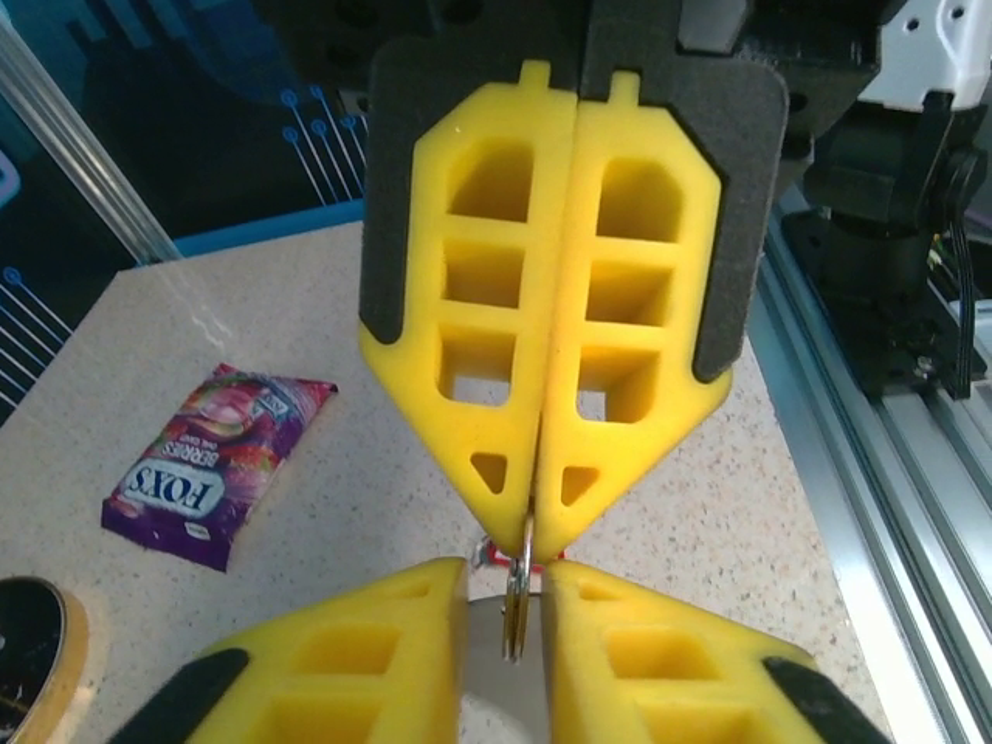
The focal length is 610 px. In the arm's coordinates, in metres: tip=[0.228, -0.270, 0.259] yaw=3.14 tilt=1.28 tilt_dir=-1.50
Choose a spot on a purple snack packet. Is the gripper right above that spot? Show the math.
Purple snack packet: at (216, 458)
Spot straight below the gripper: (504, 592)
Error right in the picture ≈ -0.277 m
Error up in the picture ≈ 0.232 m
Picture right, in the arm's axes = (cos(yaw), sin(yaw)) = (cos(3.14), sin(3.14)) = (-1.000, 0.002)
Picture up, in the arm's axes = (-sin(yaw), cos(yaw)) = (-0.002, -1.000)
Move = error right · picture right + error up · picture up = -0.277 · (-1.000, 0.002) + 0.232 · (-0.002, -1.000) = (0.277, -0.233) m
Target = tip + move = (0.228, -0.270) + (0.277, -0.233) = (0.505, -0.503) m
Length of the move = √(0.277² + (-0.233)²) = 0.362 m
Lined up (within 0.02 m)? 0.362 ≥ 0.02, so no
